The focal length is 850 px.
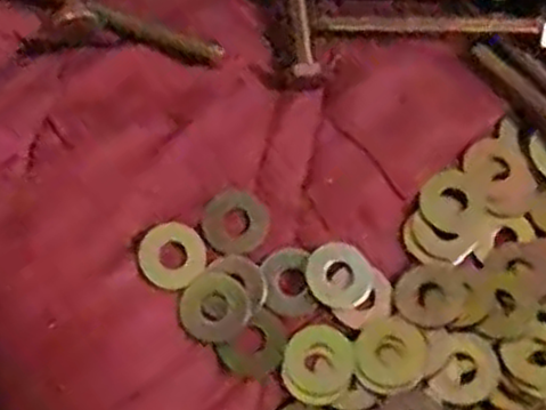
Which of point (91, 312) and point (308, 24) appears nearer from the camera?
point (91, 312)

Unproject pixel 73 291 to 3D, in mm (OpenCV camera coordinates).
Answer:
(-72, 31, 303)

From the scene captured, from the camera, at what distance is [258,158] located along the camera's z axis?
0.32m

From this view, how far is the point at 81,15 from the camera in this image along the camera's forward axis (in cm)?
31.9

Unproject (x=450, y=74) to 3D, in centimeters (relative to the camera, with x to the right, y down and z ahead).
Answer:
(7.0, -5.1, 34.0)

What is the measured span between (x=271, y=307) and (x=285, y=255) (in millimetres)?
20

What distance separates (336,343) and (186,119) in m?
0.10

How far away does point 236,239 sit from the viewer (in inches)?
12.31

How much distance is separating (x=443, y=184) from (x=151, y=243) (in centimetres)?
11.2

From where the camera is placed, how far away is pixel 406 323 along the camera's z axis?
0.31 meters

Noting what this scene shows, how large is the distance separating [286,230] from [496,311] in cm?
7.9

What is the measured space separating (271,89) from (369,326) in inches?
3.77

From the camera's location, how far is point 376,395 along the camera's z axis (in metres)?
0.30

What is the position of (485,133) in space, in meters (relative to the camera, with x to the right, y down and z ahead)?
(0.082, -0.028, 0.335)

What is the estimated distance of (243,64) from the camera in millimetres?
324

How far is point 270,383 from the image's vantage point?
302 mm

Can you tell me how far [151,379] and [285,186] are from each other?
0.09m

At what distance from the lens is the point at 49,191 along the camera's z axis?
0.31m

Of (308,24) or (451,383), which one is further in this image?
(308,24)

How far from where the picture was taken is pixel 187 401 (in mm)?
298

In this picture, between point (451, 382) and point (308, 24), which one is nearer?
point (451, 382)
